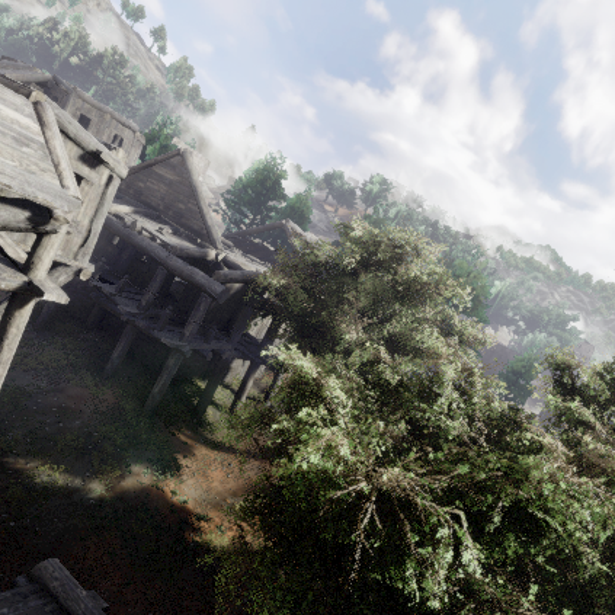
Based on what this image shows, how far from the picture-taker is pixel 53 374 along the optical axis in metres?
15.8

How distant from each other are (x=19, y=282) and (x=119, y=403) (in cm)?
782

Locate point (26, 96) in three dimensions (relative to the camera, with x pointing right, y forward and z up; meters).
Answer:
(-5.60, 9.37, 4.19)

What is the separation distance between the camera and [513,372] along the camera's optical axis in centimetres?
3667

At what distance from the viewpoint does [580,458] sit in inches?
262

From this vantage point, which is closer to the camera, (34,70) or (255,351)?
(255,351)

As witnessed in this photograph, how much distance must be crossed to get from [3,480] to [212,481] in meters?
5.95

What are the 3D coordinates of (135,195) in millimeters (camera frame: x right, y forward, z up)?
(-7992, 21801, 5182)

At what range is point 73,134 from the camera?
10.2 meters

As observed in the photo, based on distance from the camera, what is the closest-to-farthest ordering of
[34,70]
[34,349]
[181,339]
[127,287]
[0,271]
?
[0,271], [181,339], [34,349], [127,287], [34,70]

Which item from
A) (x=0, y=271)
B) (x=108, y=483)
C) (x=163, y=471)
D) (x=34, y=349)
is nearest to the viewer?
(x=0, y=271)

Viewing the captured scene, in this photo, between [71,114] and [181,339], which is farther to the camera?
[71,114]

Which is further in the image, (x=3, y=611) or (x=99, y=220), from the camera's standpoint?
(x=99, y=220)

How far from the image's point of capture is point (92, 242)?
458 inches

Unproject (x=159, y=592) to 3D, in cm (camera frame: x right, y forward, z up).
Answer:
(-339, 1045, -654)

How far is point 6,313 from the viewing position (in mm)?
8600

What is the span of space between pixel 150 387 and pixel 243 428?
11944 mm

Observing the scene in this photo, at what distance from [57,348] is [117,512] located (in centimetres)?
790

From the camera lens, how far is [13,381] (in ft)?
48.2

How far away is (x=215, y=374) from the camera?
17535mm

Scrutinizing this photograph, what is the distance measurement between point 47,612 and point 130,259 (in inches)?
636

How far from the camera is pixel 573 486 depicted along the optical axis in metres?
5.06

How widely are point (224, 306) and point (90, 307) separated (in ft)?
20.6
